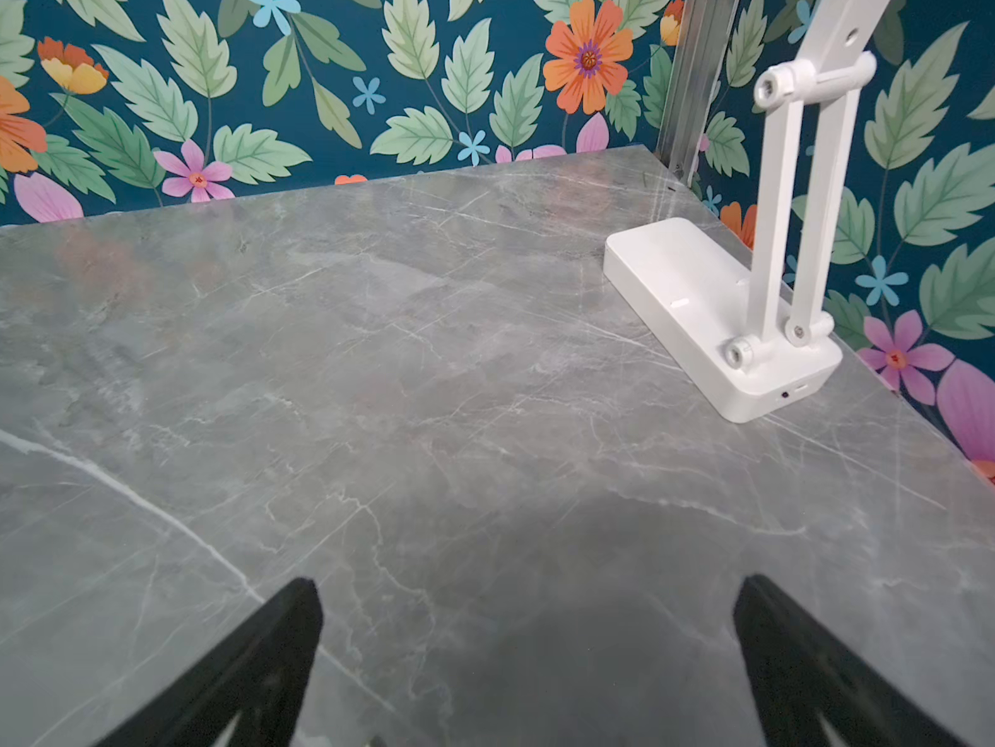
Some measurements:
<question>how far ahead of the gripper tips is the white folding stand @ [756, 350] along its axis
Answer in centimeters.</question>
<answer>About 12.6 cm, forward only.</answer>
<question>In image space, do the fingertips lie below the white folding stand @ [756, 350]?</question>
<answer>Yes.</answer>
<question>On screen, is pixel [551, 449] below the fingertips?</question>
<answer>No.</answer>
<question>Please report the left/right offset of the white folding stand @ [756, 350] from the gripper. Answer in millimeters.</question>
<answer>Estimate: 117 mm to the right.</answer>
